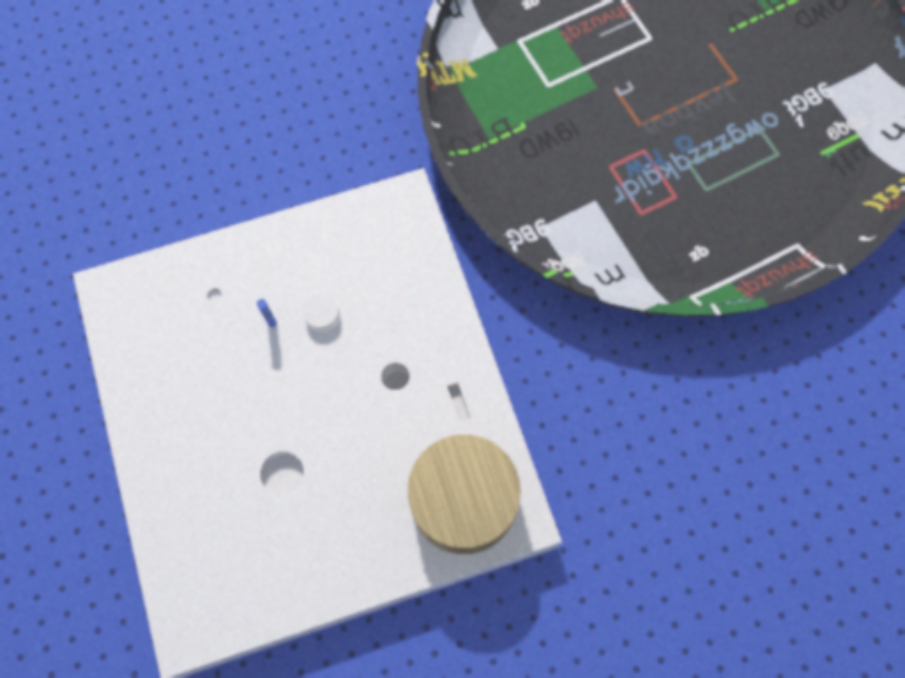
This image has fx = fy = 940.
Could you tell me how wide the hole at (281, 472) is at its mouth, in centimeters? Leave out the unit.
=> 2.1
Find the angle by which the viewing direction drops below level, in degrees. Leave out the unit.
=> 71
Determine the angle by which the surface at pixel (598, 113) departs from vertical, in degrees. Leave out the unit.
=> 90
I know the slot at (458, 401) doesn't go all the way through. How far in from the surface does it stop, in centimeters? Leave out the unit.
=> 0.6
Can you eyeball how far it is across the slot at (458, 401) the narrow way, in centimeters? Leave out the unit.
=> 0.6
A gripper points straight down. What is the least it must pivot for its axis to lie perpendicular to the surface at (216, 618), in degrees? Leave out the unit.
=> 0
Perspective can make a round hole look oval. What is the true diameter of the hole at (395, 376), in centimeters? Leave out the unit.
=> 1.5
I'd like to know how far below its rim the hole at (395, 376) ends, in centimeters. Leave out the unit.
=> 1.6
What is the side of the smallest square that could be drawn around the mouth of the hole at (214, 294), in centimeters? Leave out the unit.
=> 0.8
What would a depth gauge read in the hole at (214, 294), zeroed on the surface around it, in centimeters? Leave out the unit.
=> 0.3
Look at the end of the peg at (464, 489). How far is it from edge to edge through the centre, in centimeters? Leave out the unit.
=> 5.0
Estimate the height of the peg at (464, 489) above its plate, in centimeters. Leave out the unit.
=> 2.7
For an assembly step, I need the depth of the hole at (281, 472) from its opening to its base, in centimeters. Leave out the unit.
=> 0.8
